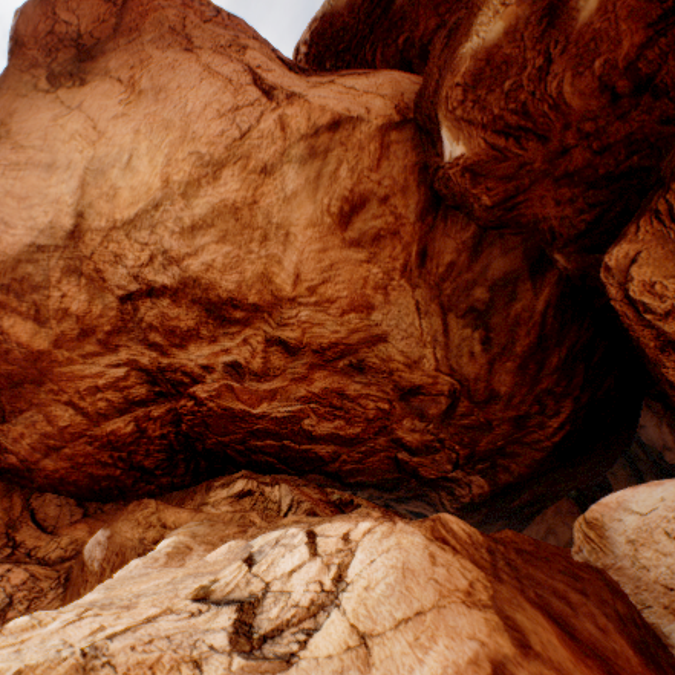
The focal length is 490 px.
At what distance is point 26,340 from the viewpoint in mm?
14154

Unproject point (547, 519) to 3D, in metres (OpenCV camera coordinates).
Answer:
(12.49, 11.09, 30.25)

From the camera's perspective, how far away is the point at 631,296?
11879 millimetres

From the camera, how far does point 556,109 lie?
43.1ft

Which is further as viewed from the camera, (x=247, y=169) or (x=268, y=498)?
(x=268, y=498)

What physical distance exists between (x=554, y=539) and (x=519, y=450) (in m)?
14.7

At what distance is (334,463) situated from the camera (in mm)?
18016

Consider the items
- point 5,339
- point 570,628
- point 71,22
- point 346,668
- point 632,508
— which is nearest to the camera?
point 346,668

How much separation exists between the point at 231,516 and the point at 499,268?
35.1 ft

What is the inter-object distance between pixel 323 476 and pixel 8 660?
47.0 ft

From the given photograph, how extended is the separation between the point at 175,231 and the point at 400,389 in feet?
26.7

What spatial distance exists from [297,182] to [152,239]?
437 centimetres

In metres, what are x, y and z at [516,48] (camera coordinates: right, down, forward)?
(4.21, -6.91, 13.13)

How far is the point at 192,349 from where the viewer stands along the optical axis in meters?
14.9

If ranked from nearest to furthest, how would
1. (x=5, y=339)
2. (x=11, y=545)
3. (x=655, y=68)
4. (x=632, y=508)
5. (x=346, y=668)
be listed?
(x=346, y=668)
(x=632, y=508)
(x=655, y=68)
(x=5, y=339)
(x=11, y=545)

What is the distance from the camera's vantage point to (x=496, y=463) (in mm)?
18708

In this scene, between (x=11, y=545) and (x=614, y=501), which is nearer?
(x=614, y=501)

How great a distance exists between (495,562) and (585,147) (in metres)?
10.9

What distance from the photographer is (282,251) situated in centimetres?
1390

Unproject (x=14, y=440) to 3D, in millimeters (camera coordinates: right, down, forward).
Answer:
(-11965, 3779, 16632)

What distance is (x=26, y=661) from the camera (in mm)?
4852

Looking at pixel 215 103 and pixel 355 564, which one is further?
pixel 215 103

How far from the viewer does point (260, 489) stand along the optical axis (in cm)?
1574
